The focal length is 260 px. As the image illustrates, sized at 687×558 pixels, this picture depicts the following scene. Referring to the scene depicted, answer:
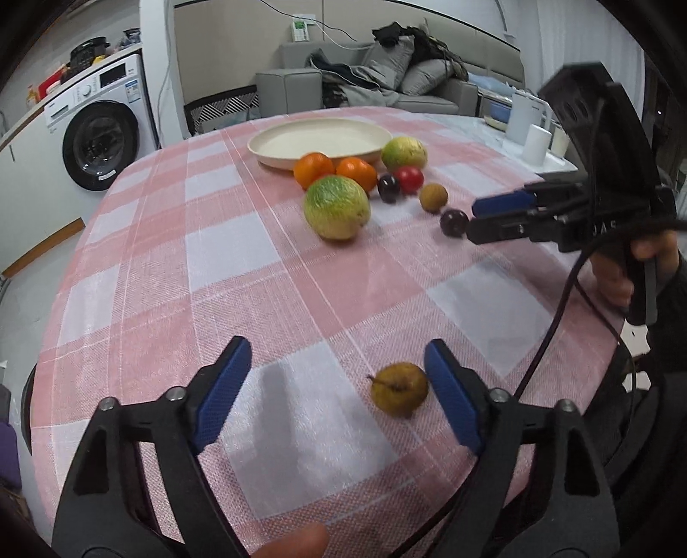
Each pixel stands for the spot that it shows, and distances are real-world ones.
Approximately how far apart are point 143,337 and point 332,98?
1274 mm

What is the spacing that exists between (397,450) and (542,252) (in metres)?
0.221

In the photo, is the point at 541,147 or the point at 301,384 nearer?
the point at 301,384

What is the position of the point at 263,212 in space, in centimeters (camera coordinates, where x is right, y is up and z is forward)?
(-6.8, 5.3, 23.8)

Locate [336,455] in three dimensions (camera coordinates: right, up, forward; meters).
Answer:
(0.000, -0.086, 0.100)

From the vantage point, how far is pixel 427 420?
11.0cm

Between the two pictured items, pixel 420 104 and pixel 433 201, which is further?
pixel 420 104

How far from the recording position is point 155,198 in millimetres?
277

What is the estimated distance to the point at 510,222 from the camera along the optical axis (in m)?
0.144

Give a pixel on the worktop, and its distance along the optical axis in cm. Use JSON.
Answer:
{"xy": [180, 275], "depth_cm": 18.1}

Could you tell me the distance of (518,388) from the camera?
0.115 meters

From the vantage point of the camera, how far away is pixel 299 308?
0.161 metres

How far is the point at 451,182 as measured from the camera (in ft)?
0.929

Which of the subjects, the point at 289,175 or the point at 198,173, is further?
the point at 198,173

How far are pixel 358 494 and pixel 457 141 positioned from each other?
0.516 metres

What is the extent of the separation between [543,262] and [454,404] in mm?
195

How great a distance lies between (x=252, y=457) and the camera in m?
0.097

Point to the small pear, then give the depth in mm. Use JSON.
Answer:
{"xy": [399, 389], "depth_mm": 103}

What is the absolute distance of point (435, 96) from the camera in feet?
4.812
